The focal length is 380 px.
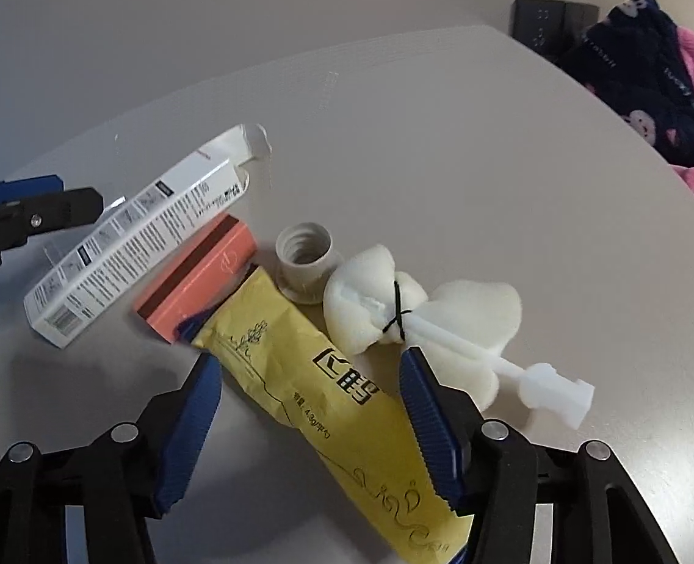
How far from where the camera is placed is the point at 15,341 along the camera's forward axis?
16.3 cm

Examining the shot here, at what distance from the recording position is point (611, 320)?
0.496ft

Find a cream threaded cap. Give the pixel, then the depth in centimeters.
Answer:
(304, 251), 16.2 centimeters

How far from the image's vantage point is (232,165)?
7.52 inches

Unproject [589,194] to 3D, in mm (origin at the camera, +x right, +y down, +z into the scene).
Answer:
(153, -52, 193)

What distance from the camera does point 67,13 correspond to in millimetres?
178

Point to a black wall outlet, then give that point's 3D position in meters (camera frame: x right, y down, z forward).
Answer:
[552, 18], at (0.275, -0.327, 0.335)

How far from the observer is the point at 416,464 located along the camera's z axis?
100mm

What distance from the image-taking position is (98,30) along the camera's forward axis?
0.678 ft

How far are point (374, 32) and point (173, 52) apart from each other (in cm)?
19.5

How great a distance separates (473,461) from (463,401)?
0.061 ft

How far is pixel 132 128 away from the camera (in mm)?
265

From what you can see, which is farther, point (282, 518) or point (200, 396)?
point (282, 518)

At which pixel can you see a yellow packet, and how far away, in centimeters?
(339, 403), 11.5 centimeters

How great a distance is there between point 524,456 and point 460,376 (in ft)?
0.178

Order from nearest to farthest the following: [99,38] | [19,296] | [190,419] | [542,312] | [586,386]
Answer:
[190,419]
[586,386]
[542,312]
[19,296]
[99,38]

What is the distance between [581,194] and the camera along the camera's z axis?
19.3cm

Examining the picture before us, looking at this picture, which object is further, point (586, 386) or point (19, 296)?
point (19, 296)

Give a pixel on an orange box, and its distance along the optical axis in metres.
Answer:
[199,281], 0.159 metres

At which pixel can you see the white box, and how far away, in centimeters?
(138,233), 16.5 centimeters

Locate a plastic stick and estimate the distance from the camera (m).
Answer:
[467,345], 0.126 m

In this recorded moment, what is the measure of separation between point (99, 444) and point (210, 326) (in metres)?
0.085

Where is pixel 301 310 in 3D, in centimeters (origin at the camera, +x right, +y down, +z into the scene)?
(-2.0, 1.3, 16.5)
